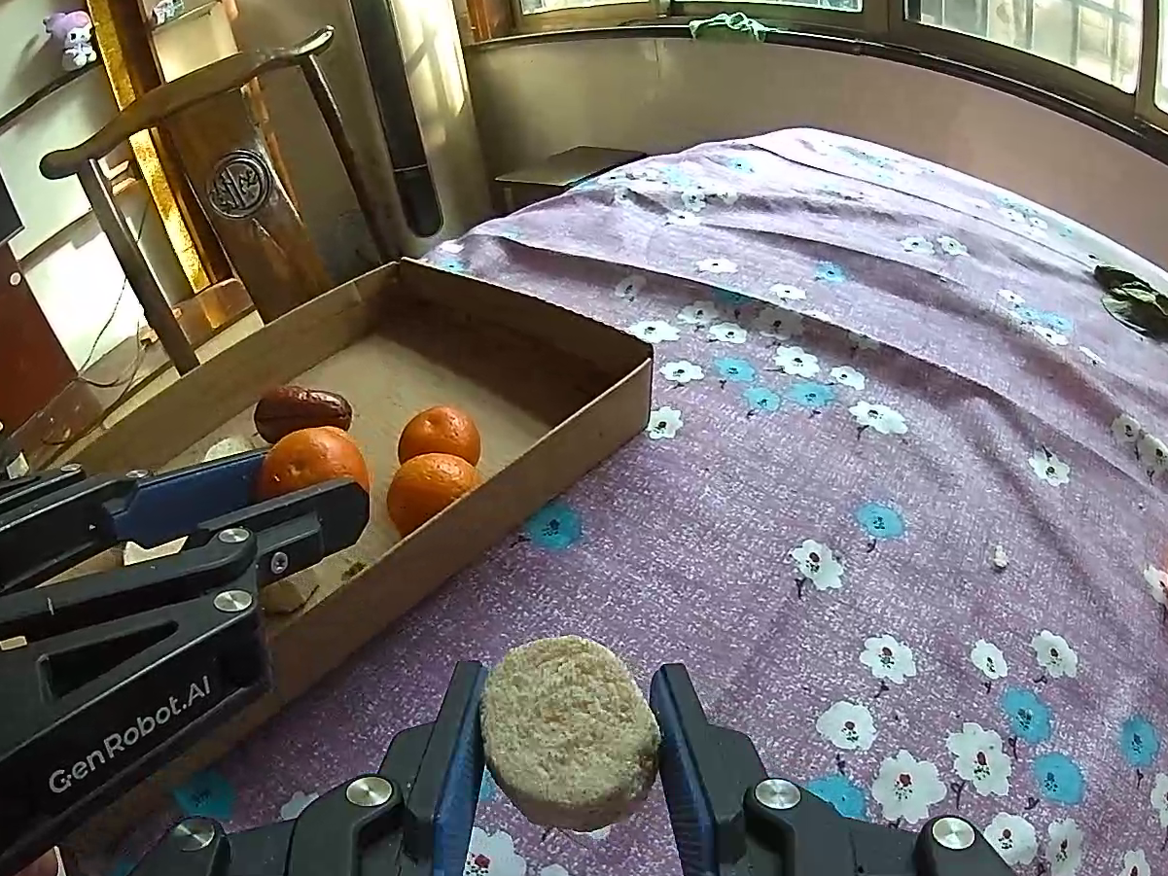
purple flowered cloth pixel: (866, 396)
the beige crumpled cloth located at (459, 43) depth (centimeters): Not in this picture.
